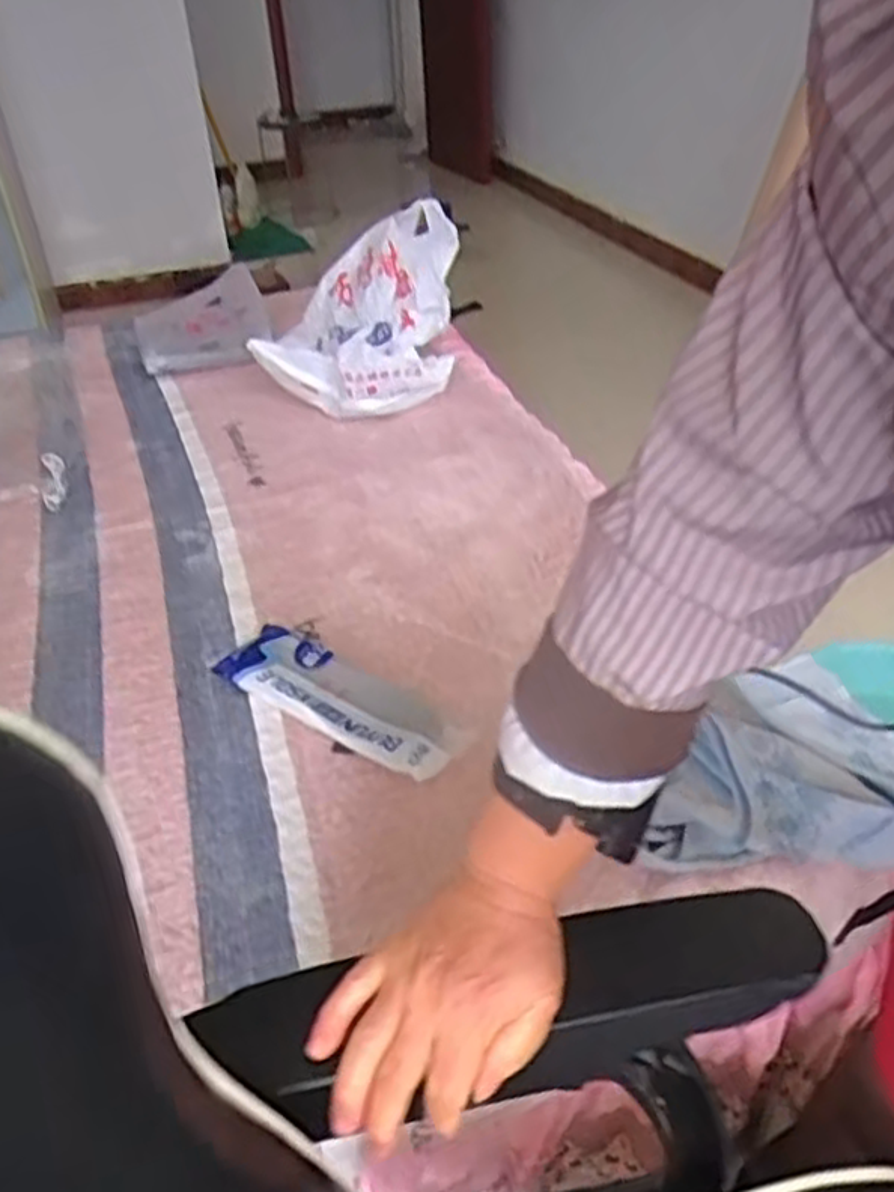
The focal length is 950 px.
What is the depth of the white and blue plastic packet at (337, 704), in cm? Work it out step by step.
Edge pixels: (241, 645), (449, 763)
Real size ≈ 25.4 cm
Apparent size = √((449 - 241)² + (763 - 645)²) = 239 px
Depth = focal length × real size / apparent size = 950 × 25.4 / 239 = 101.0 cm
